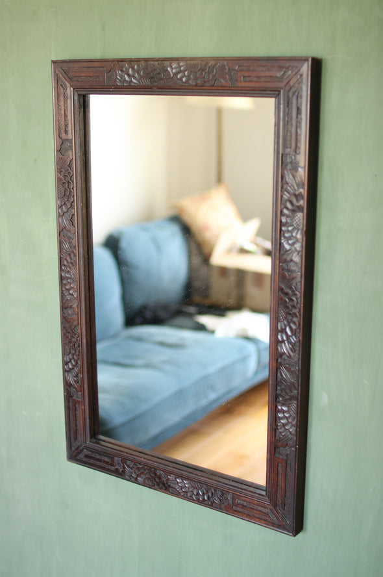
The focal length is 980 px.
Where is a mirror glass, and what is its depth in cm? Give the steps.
Location: (196, 276)
Edge pixels: (176, 97), (193, 461)
Apparent span = sqrt((193 - 176)^2 + (461 - 97)^2) = 364 px
Real span ≈ 60.0 cm
Distance from the camera = focal length * real span / apparent span = 980 * 60.0 / 364 = 161.5 cm
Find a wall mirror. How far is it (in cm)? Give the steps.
Location: (189, 275)
Edge pixels: (176, 61), (208, 506)
Apparent span = sqrt((208 - 176)^2 + (506 - 61)^2) = 446 px
Real span ≈ 73.1 cm
Distance from the camera = focal length * real span / apparent span = 980 * 73.1 / 446 = 160.6 cm
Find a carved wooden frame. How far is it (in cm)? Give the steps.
Location: (285, 275)
Edge pixels: (185, 61), (217, 509)
Apparent span = sqrt((217 - 185)^2 + (509 - 61)^2) = 449 px
Real span ≈ 71.7 cm
Distance from the camera = focal length * real span / apparent span = 980 * 71.7 / 449 = 156.5 cm
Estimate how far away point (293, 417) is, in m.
1.542
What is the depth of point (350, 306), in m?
1.490
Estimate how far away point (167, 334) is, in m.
1.661
